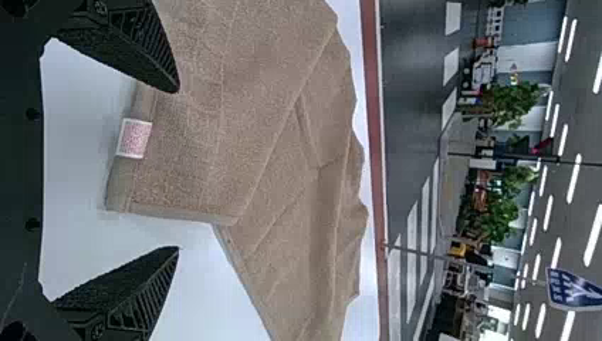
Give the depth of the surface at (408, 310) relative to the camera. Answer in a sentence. Measured from the camera, the surface at (408, 310) is 517.4 cm away.
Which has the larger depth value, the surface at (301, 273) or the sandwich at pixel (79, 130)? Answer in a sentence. I don't see any sandwich in this image.
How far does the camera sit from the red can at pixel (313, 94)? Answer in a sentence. I don't see the red can anywhere in the frame.
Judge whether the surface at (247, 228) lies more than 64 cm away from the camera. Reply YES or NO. NO
